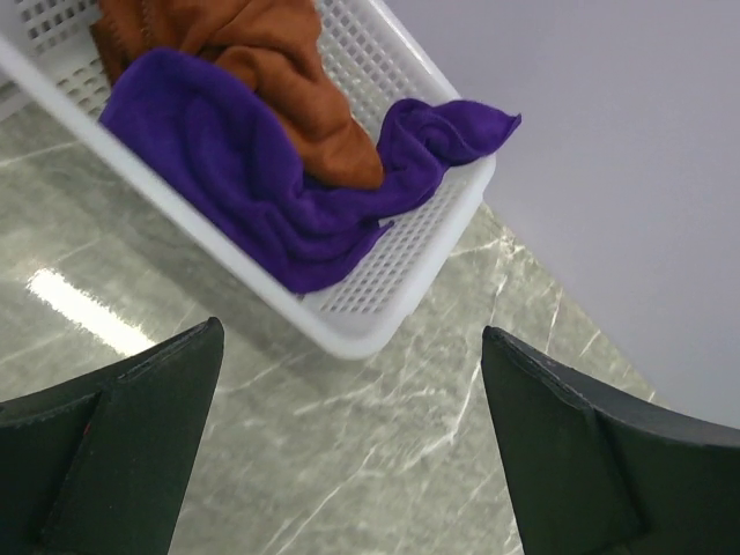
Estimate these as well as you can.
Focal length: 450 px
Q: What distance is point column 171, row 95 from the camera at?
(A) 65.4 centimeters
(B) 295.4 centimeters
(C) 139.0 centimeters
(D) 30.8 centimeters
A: D
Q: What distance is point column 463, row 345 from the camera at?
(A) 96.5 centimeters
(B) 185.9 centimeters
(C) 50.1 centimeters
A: C
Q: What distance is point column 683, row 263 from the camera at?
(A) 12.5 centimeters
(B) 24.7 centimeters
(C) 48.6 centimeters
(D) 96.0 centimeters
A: C
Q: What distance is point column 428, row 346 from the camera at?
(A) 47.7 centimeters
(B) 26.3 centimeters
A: A
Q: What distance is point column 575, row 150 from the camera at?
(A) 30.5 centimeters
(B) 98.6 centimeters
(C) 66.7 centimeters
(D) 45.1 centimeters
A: D
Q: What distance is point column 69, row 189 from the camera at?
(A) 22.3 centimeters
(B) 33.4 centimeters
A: B
